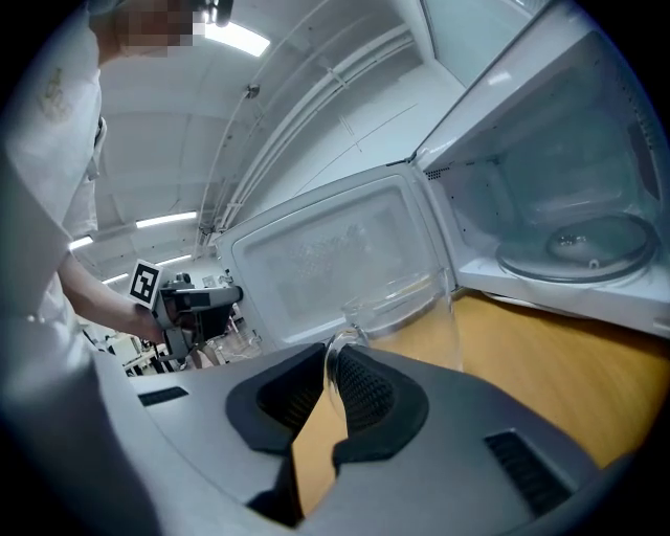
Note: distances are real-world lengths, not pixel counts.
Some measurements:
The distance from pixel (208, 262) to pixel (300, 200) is 5.53 meters.
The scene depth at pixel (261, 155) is 2.04 meters.
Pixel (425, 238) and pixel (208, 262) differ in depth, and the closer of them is pixel (425, 238).
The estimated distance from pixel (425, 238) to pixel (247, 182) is 3.24 meters.
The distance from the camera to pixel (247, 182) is 2.55 meters.
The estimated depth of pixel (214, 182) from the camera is 2.77 meters.
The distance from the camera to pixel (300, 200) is 0.22 meters.
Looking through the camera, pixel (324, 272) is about 0.23 meters away.
